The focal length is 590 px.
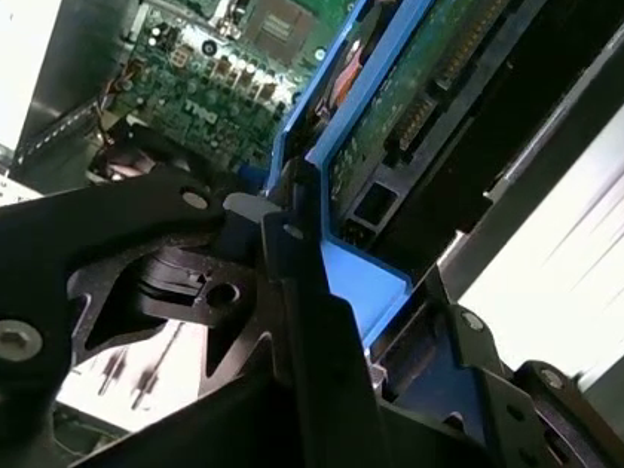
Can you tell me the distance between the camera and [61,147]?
391 mm

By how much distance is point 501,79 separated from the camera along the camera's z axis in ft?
0.39

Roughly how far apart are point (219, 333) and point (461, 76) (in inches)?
2.79

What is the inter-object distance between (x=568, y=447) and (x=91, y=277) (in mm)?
90

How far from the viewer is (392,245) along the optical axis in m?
0.14

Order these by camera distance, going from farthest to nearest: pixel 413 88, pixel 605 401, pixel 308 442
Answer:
pixel 605 401 > pixel 413 88 > pixel 308 442

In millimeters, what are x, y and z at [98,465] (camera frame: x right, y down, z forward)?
(-23, 25, 63)

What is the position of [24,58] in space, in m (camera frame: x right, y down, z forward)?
(-0.147, -0.090, 0.305)

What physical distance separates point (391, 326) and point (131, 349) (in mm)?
499

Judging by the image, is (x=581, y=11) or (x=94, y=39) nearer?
(x=581, y=11)

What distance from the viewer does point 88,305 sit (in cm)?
9.0

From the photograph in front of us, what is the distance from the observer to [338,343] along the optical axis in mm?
89

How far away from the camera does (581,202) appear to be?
49.5 cm

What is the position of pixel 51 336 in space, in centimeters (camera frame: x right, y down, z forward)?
(-3.1, 1.2, 6.9)

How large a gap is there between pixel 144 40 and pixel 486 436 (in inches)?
16.28

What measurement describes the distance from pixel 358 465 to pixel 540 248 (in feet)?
1.60

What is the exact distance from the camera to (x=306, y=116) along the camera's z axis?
0.697 feet

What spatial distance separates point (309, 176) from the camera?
0.15 m

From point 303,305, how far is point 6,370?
0.04 m

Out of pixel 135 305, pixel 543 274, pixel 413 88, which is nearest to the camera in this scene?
pixel 135 305

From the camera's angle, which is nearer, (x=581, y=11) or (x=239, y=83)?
(x=581, y=11)

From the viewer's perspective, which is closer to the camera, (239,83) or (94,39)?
(94,39)

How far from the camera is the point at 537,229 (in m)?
0.51
